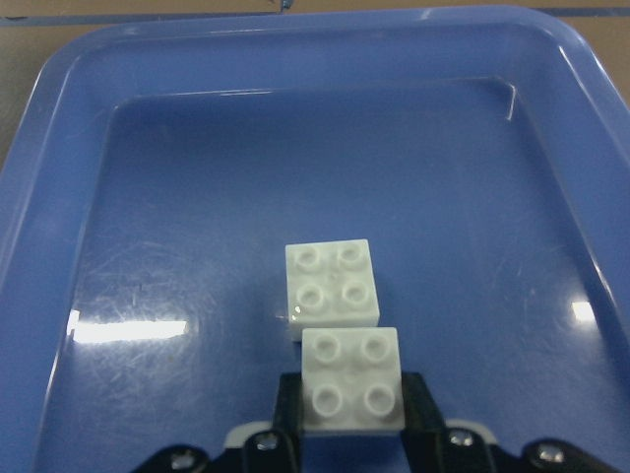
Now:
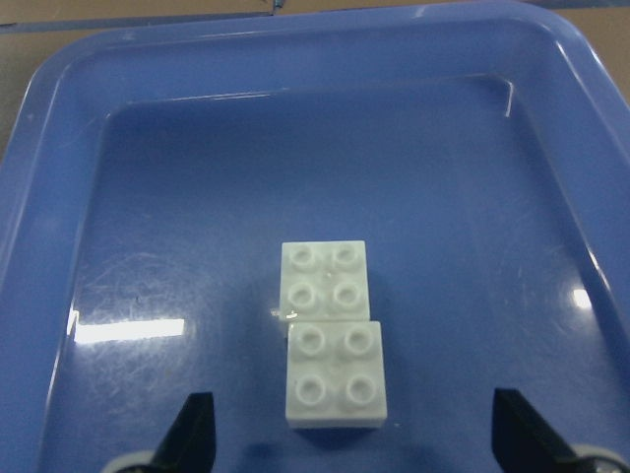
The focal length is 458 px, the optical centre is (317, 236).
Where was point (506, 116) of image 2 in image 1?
[508, 119]
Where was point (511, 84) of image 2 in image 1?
[514, 87]
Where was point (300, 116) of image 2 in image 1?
[306, 114]
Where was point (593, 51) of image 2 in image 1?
[595, 57]
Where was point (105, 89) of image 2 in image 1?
[114, 82]
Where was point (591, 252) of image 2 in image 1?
[590, 252]
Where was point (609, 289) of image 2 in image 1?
[609, 288]
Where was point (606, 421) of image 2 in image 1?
[604, 417]
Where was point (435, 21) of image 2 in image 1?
[441, 23]
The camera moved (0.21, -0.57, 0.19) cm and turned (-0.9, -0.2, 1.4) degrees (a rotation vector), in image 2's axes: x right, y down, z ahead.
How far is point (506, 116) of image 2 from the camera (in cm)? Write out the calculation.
Match in image 1: (508, 119)
Lens distortion: small
With the camera's turn undone = (508, 119) rotated by (0.9, 0.2, -1.4) degrees = (508, 106)
Shift in y = 106 - 116 = -10 px
Pixels from centre = 106 - 236 = -130 px
Depth = (focal length * move down - pixels from centre * move ahead) / shift = (458 * (-0.57) - (-130) * 0.19) / (-10) = (-261.06 - (-24.7)) / (-10) = -236.36 / (-10) = 23.6 cm
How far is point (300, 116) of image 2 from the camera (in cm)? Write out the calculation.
Match in image 1: (306, 114)
Lens distortion: small
With the camera's turn undone = (306, 114) rotated by (0.9, 0.2, -1.4) degrees = (304, 107)
Shift in y = 107 - 116 = -9 px, too small to triangulate
Estimated depth ~ 23.9 cm
